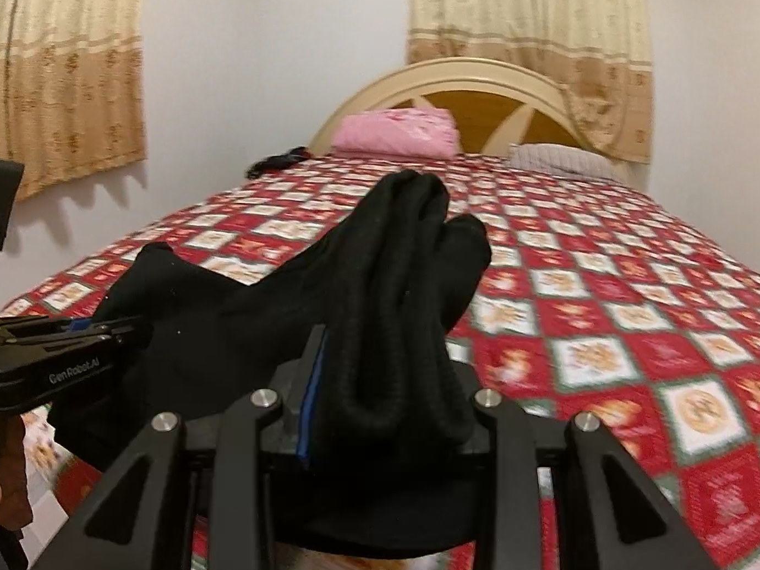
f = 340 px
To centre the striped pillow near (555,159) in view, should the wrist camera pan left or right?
right
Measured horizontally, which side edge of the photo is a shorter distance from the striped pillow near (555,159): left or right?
right
